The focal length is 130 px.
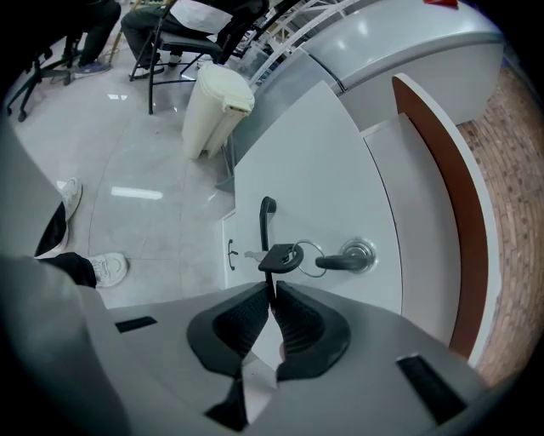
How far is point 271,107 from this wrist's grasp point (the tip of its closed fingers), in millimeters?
640

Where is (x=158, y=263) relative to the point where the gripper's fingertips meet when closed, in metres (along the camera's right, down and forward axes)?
(-0.484, 0.140, 0.322)

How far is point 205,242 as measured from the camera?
0.579 m

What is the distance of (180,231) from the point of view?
0.519m

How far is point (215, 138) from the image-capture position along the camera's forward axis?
0.554 meters

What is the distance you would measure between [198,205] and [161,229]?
0.212m

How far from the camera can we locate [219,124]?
0.464m

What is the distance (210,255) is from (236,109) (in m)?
0.640

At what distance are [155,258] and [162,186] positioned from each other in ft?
1.106

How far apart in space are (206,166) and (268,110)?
44.4cm

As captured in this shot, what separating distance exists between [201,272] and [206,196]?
0.383m

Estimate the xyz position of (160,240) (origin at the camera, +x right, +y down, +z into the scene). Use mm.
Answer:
(-493, 95, 454)

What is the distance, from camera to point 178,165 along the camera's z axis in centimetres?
56.2

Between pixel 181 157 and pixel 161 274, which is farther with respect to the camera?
pixel 181 157

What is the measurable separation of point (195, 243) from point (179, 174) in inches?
14.50

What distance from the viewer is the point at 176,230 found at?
50.8 cm

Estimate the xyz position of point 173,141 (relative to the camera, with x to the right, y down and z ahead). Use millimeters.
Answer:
(-557, -434, 554)

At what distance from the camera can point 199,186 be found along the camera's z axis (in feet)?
2.021

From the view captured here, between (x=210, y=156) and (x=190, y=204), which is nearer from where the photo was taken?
(x=190, y=204)

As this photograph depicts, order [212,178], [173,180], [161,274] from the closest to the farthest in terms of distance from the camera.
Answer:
1. [161,274]
2. [173,180]
3. [212,178]

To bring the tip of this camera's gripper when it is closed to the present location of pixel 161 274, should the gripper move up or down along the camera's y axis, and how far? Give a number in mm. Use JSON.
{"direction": "down", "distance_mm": 187}

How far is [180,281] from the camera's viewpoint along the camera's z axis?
469mm

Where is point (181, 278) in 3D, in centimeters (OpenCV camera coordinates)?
(-40.8, 26.5, 47.5)

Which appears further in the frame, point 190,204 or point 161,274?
point 190,204

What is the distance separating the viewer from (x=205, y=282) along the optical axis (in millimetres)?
533

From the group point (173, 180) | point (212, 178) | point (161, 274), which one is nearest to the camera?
point (161, 274)
